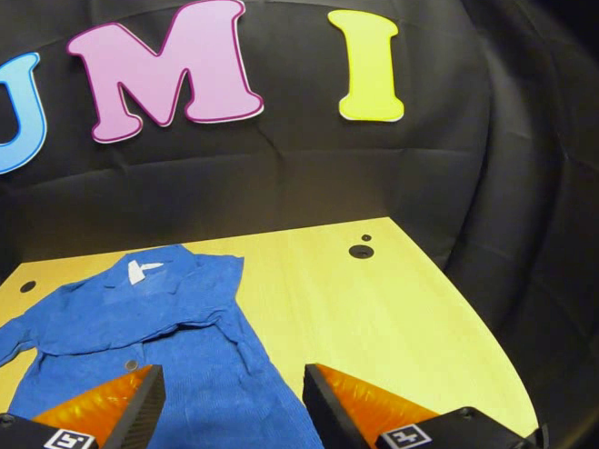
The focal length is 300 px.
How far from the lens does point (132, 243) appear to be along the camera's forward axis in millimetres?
642

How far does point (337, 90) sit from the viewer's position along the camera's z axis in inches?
21.02

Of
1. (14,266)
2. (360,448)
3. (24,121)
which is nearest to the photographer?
(360,448)

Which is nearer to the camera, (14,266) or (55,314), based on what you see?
(55,314)

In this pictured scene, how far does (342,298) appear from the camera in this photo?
1.611 feet

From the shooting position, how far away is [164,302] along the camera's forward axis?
1.517 ft

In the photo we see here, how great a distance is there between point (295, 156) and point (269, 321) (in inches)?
14.89

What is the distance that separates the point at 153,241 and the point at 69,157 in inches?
12.44

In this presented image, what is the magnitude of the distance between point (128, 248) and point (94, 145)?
32.0 centimetres

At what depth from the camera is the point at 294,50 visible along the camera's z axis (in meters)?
0.47

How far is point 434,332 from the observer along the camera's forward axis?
402 millimetres

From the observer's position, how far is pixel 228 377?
1.081 feet

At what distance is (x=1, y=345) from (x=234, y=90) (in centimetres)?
74.5

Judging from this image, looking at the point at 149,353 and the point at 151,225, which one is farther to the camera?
the point at 151,225

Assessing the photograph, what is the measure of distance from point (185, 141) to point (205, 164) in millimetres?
70

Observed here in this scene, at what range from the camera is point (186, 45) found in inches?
16.36

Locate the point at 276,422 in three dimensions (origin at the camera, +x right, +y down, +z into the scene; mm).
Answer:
(-8, 260, 268)

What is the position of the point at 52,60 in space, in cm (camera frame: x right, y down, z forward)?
(-45.0, -41.0, 33.4)

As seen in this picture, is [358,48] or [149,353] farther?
[358,48]

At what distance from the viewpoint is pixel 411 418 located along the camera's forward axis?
0.08 meters

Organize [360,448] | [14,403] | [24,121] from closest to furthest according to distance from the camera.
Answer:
[360,448]
[14,403]
[24,121]

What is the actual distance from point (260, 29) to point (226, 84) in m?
0.15

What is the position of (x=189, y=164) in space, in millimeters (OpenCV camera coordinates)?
(-221, -147, 563)
